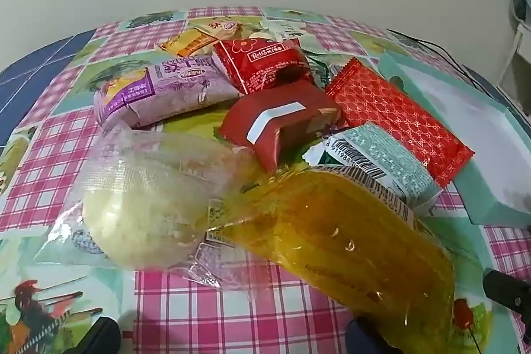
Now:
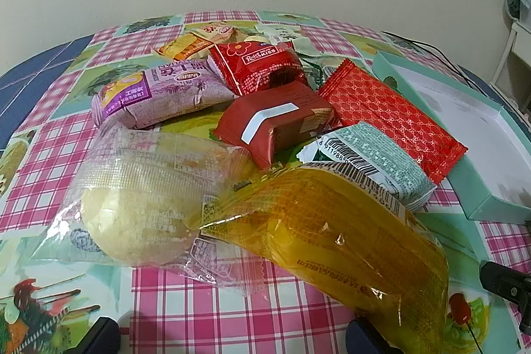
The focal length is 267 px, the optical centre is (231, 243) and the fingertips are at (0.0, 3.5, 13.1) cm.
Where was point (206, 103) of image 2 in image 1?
[210, 100]
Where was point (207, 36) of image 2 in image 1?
[212, 32]
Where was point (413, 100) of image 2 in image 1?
[420, 101]
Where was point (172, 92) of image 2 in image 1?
[176, 90]
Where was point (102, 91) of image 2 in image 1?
[104, 88]
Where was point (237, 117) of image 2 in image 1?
[242, 116]
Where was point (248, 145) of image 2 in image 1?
[253, 145]
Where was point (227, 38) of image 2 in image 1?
[232, 34]
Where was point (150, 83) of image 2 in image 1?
[154, 80]
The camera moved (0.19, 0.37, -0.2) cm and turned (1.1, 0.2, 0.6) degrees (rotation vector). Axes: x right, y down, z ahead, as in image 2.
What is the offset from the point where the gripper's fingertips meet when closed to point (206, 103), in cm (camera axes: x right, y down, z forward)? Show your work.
In image 1: (210, 100)
Lens distortion: too large to triangulate
Depth by eye: about 17.1 cm
Right of the camera: about -1.8 cm
Down from the camera: about -10.1 cm
From the fingertips = (right, down, depth) - fingertips = (-1.8, -10.1, 17.1) - (0.0, 3.5, 13.1) = (-1.8, -13.6, 4.0) cm
Between the fingers? no
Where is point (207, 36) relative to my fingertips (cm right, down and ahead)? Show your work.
In image 1: (212, 32)
Lens distortion: too large to triangulate
Depth by eye: about 21.7 cm
Right of the camera: about -2.5 cm
Down from the camera: about -21.8 cm
From the fingertips = (right, down, depth) - fingertips = (-2.5, -21.8, 21.7) - (0.0, 3.5, 13.1) = (-2.5, -25.3, 8.6) cm
Between the fingers? no
